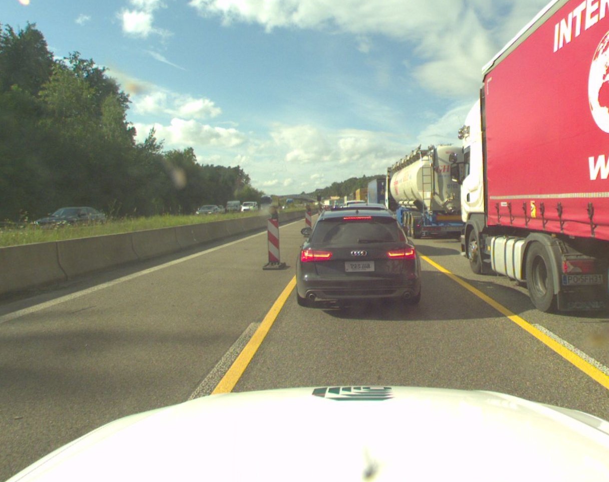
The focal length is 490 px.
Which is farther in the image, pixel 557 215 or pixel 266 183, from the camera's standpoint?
pixel 266 183

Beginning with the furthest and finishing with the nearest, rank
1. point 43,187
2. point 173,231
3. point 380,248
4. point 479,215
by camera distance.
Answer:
point 43,187 → point 173,231 → point 479,215 → point 380,248

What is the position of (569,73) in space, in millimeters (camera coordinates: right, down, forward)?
(3097, -1912, 5263)

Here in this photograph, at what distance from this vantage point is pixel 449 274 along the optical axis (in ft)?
33.2

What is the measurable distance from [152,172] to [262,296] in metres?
70.3

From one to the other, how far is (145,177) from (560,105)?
66.9m

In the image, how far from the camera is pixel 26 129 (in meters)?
46.8

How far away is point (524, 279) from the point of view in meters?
7.13

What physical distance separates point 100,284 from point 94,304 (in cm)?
208

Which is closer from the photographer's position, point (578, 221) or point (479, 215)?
point (578, 221)

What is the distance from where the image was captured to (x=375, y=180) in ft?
157

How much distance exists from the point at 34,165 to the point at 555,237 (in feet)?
157

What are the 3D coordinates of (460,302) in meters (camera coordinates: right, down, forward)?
(2.43, 0.92, 7.35)

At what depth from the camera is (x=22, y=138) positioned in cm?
4730

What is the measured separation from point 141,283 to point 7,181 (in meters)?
37.6

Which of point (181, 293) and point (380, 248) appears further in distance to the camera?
point (181, 293)

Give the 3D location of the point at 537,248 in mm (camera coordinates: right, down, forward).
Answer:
(3317, 111, 6638)

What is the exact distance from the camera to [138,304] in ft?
25.9

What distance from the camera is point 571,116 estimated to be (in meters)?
5.28

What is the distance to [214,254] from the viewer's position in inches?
619

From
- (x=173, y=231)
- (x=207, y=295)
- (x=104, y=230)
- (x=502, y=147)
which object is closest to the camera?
(x=502, y=147)

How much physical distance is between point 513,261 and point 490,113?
264cm

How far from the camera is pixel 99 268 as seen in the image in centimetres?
1230
